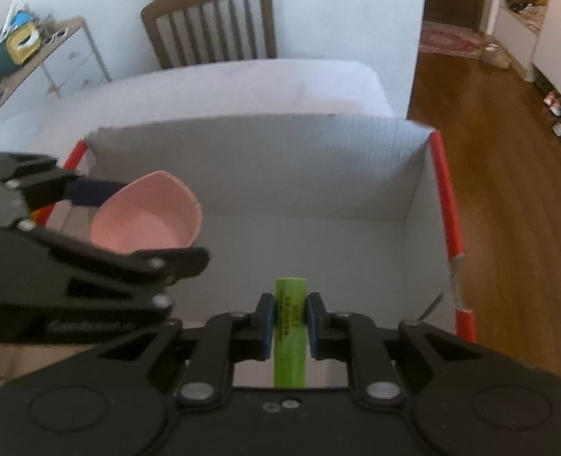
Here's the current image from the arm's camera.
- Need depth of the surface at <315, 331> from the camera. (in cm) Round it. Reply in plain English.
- 10 centimeters or so.
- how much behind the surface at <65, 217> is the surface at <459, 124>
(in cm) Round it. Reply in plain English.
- Close to 120 centimeters.
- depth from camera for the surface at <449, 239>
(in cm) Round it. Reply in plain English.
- 15 centimeters, roughly.
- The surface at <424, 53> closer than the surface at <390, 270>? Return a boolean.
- False
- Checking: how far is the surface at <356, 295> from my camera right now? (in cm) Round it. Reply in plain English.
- Maybe 24 centimeters.
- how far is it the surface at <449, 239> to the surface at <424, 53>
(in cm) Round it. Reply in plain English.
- Best guess: 229 centimeters.
